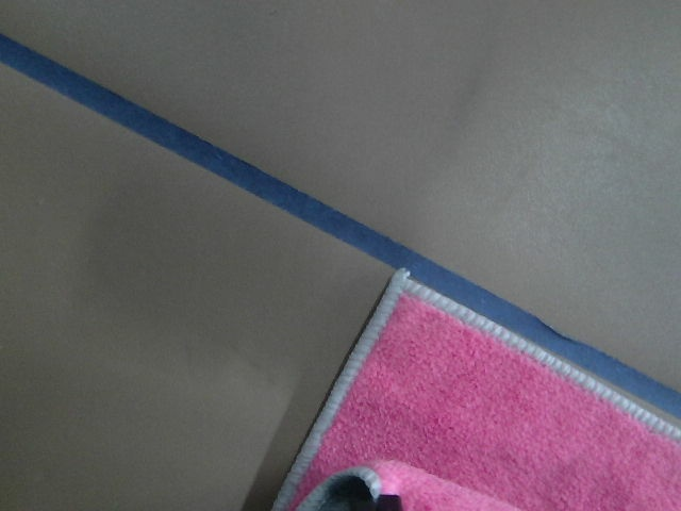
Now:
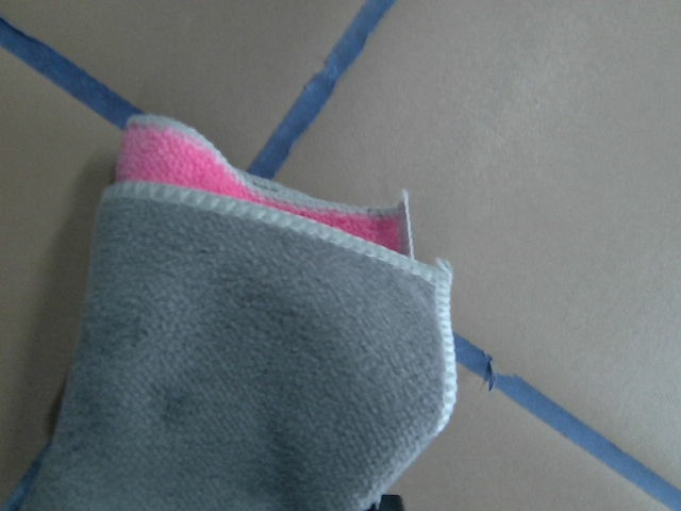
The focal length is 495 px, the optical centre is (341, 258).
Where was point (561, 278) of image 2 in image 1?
out of view
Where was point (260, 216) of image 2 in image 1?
out of view
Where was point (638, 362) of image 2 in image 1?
out of view
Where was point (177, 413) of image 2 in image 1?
out of view
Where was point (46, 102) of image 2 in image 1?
[594, 393]
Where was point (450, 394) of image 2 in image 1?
out of view
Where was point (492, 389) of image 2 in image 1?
out of view
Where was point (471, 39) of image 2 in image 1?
out of view
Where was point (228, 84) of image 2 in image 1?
out of view
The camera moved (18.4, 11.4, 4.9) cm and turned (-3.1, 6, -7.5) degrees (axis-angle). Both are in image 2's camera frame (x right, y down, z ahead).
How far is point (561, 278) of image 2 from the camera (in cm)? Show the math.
In image 1: out of view, so can't triangulate
Depth by eye ≈ 22.3 cm
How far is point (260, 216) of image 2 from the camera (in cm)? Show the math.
In image 1: out of view, so can't triangulate
Depth by eye ≈ 16.5 cm
